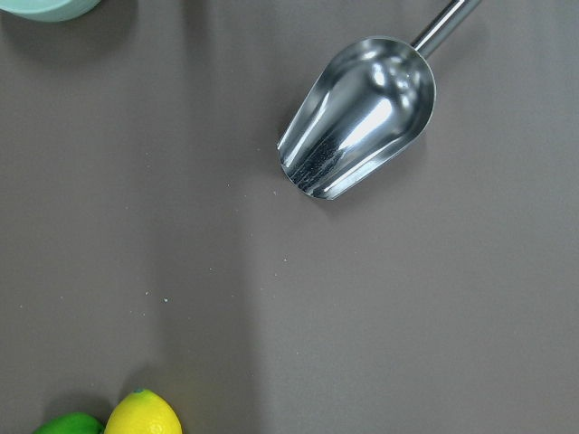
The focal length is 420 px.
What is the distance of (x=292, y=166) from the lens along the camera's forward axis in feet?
1.236

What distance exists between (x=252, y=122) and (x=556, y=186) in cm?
28.3

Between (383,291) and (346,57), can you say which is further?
(383,291)

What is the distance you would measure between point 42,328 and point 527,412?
1.503 feet

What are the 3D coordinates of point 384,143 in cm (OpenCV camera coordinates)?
(8.1, -6.2, 35.8)

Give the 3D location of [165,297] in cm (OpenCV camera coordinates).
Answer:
(-11.8, 7.7, 39.3)

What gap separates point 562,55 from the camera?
378 mm

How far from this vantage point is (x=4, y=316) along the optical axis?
40.0 cm

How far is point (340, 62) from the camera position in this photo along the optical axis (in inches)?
13.96

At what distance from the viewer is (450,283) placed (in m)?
0.382

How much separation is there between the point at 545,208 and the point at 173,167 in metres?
0.344

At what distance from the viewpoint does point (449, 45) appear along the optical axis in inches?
15.08

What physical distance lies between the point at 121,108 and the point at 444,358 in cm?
38.0

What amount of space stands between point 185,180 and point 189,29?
0.468 ft

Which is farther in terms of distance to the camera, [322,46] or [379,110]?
[322,46]

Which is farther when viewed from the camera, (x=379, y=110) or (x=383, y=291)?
(x=383, y=291)

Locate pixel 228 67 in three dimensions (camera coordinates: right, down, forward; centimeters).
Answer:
(-5.8, -13.9, 39.2)

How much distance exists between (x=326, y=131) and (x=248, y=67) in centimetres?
10.0

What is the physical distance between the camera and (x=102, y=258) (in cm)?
39.6

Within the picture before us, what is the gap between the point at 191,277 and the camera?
0.392m

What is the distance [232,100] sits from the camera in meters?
0.392
